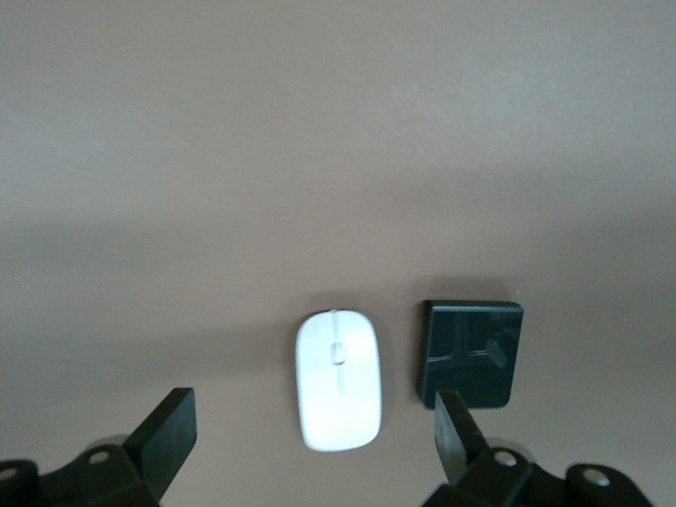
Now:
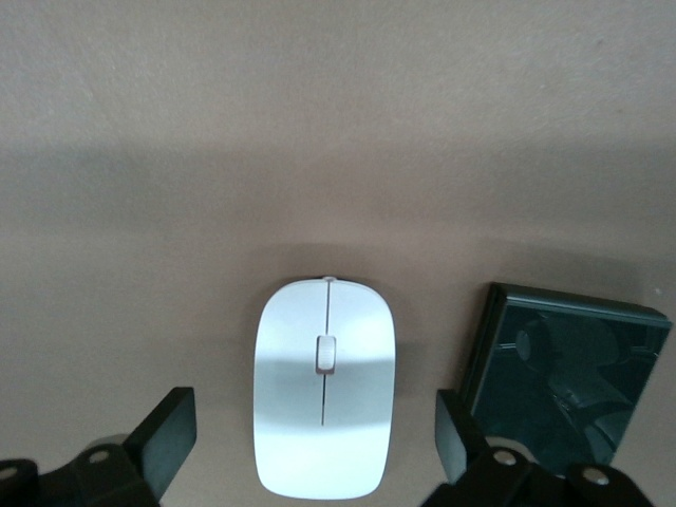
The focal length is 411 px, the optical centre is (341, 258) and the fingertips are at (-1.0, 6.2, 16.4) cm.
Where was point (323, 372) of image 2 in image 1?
[336, 364]
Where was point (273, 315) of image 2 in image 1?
[303, 336]
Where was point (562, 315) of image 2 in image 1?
[465, 313]
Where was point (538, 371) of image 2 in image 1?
[457, 349]
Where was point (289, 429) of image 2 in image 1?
[321, 402]
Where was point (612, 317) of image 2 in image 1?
[492, 311]
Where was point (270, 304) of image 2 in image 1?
[302, 330]
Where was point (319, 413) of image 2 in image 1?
[336, 389]
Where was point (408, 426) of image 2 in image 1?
[390, 396]
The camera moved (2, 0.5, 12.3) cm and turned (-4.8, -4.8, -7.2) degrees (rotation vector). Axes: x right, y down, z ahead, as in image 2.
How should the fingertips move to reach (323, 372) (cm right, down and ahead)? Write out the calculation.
In image 1: (336, 364)
Lens distortion: small
With the camera's turn undone = (336, 364) rotated by (4.8, 4.8, 7.2) degrees = (359, 329)
Disparity in y = 329 - 372 = -43 px
Pixels from centre = 329 - 258 = 71 px
Depth = (focal length * move down - pixels from centre * move ahead) / disparity = (411 * 0.5 - 71 * 12.3) / (-43) = (205.5 - 873.3) / (-43) = -667.8 / (-43) = 15.5 cm
Right of the camera = (x - centre x) * depth / focal length = (323 - 341) * 15.5 / 411 = -0.7 cm
Down from the camera = (y - centre y) * depth / focal length = (372 - 258) * 15.5 / 411 = 4.3 cm
Offset = (right, down, depth) - fingertips = (-0.7, 4.3, 15.5) - (-1.0, 6.2, 16.4) = (0.3, -1.9, -0.9) cm
Would the fingertips close on that exact spot? no
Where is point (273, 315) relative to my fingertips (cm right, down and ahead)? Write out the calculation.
In image 1: (303, 336)
Lens distortion: small
With the camera's turn undone = (303, 336) rotated by (4.8, 4.8, 7.2) degrees = (331, 297)
Disparity in x = 331 - 273 = 58 px
Pixels from centre = 331 - 341 = -10 px
Depth = (focal length * move right - pixels from centre * move ahead) / disparity = (411 * 2 - (-10) * 12.3) / 58 = (822 - (-123)) / 58 = 945 / 58 = 16.3 cm
Right of the camera = (x - centre x) * depth / focal length = (273 - 341) * 16.3 / 411 = -2.7 cm
Down from the camera = (y - centre y) * depth / focal length = (315 - 258) * 16.3 / 411 = 2.3 cm
Offset = (right, down, depth) - fingertips = (-2.7, 2.3, 16.3) - (-1.0, 6.2, 16.4) = (-1.7, -3.9, -0.1) cm
Would the fingertips close on that exact spot? no
